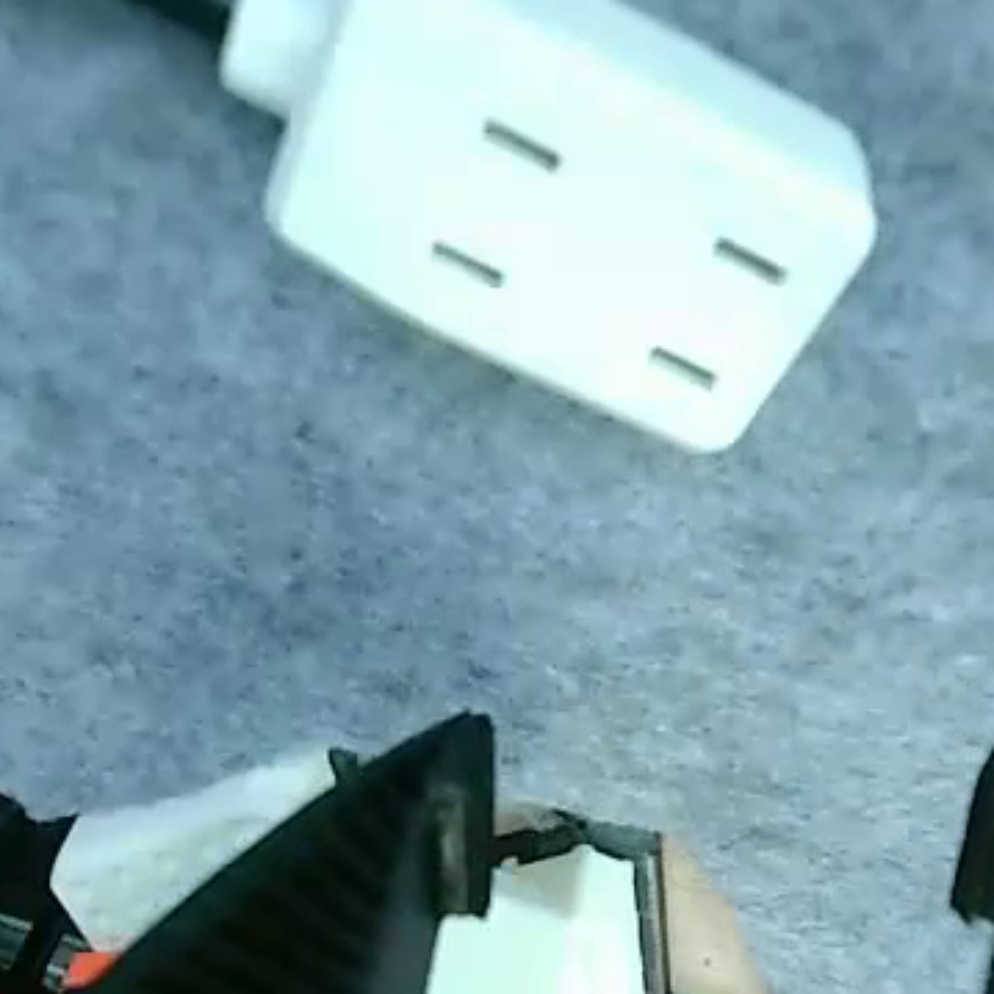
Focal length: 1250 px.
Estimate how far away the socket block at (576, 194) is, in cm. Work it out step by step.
Actual size ≈ 5.5 cm
Edges: (234, 6), (819, 328)
Apparent size = √((819 − 234)² + (328 − 6)²) = 668 px
Depth = focal length × actual size ÷ apparent size = 1250 × 5.5 ÷ 668 = 10.3 cm
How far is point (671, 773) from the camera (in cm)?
18.4
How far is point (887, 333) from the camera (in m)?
0.128
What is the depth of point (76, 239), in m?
0.132
